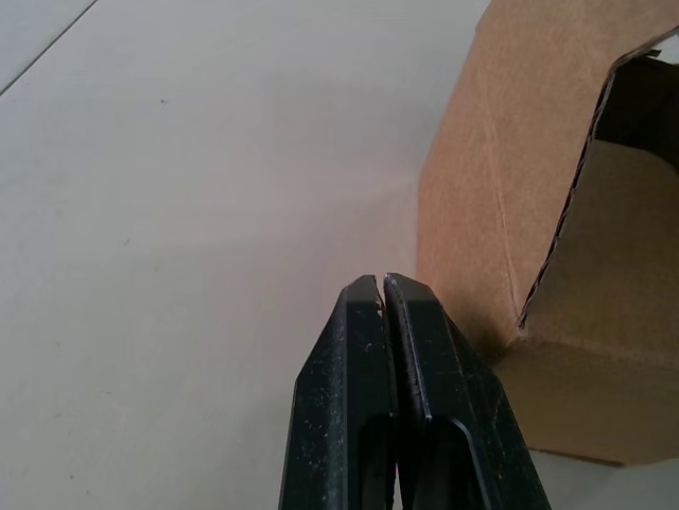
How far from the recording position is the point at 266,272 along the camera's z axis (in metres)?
0.12

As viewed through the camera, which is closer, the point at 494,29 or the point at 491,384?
the point at 491,384

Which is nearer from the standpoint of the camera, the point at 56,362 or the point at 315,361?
the point at 315,361

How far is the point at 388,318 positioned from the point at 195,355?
0.06 meters

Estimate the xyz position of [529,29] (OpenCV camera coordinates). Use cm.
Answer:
(4.1, -4.9, 9.0)

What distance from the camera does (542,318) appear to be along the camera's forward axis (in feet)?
0.23

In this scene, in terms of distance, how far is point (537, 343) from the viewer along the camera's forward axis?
0.223 ft

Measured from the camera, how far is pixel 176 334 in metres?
0.11

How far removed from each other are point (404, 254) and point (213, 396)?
2.76 inches

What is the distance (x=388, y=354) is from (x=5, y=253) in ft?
0.40

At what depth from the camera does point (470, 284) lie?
84 mm

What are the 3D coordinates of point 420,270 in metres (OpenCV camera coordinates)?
(0.024, 0.005, 0.125)

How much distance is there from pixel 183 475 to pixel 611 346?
0.09 m

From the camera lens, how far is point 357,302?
77mm

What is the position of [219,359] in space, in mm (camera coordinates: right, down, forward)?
(-32, 28, 110)

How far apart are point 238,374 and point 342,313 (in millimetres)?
47

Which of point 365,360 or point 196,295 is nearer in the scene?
point 365,360

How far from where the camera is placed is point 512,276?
0.225ft

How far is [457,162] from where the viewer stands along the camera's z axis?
110 millimetres

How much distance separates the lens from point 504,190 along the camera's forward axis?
7.7 centimetres

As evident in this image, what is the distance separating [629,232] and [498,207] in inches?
1.49
